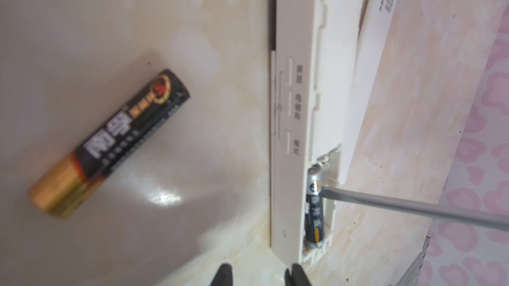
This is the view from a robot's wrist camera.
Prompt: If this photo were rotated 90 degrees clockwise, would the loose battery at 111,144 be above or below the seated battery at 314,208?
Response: above

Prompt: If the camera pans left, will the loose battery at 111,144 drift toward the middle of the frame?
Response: yes

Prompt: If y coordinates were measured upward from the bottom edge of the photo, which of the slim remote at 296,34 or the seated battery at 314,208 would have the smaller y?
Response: the seated battery

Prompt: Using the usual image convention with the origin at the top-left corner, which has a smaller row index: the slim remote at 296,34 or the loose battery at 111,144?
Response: the slim remote

